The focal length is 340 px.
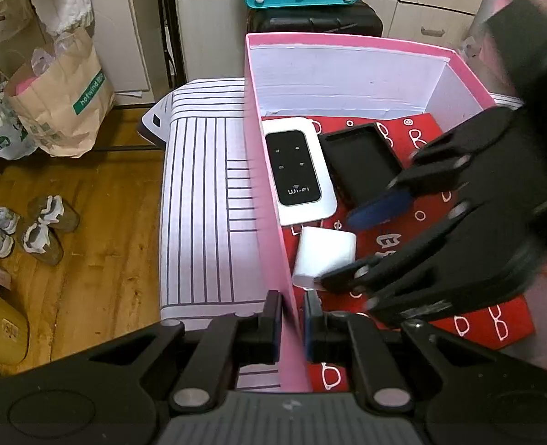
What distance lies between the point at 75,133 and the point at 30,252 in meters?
0.406

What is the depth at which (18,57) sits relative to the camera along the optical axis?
32.18 inches

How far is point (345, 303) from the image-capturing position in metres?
0.234

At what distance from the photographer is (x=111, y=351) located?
7.3 centimetres

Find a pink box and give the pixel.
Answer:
[271, 229]

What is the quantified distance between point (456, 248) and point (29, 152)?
1.241 m

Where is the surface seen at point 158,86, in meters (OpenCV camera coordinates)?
(-0.466, -0.544, 1.243)

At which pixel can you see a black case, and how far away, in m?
(360,162), 0.297 m

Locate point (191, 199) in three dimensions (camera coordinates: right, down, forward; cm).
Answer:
(-7.2, -2.0, 29.5)

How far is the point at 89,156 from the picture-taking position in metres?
1.164

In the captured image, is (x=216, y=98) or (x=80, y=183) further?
(x=80, y=183)

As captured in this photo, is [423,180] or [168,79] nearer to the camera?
[423,180]

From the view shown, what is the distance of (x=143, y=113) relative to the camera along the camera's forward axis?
126.8cm

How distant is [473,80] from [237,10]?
878mm

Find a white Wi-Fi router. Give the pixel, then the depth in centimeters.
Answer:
(298, 169), 28.5 centimeters

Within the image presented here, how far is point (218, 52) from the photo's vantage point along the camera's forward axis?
103.2cm

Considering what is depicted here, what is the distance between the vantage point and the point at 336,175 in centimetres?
28.7

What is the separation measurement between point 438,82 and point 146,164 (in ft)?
3.437

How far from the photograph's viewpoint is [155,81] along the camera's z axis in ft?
3.986

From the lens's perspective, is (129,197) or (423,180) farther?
(129,197)

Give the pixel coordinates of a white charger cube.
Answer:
(322, 256)
